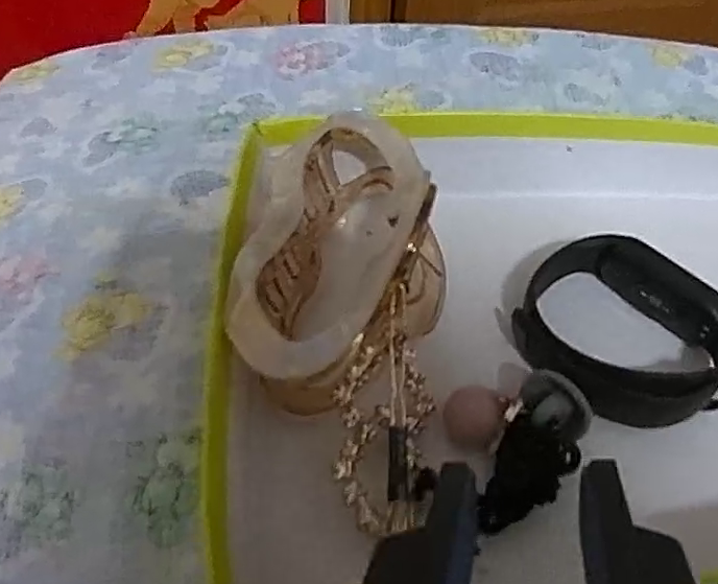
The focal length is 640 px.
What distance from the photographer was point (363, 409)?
15.3 cm

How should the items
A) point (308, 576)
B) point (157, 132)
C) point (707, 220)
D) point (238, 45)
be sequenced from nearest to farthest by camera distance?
point (308, 576), point (707, 220), point (157, 132), point (238, 45)

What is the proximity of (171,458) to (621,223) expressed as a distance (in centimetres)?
16.7

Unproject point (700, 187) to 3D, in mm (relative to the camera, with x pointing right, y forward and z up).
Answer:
(130, 220, 42)

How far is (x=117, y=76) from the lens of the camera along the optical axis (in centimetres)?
28.6

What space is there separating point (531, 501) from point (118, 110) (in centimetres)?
23.5

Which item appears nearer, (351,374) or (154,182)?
(351,374)

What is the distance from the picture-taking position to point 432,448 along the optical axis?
0.160 meters

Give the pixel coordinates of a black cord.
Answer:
[524, 471]

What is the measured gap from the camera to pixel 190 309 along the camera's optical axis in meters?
0.195

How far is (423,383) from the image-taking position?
0.161 m

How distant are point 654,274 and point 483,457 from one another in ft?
0.249

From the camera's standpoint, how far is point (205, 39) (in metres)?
0.303

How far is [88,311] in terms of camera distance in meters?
0.195

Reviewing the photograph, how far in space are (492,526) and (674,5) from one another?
3.995 feet

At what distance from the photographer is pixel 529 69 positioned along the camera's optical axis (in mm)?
282

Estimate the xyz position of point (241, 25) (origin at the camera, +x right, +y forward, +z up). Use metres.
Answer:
(-0.146, 0.680, 0.297)
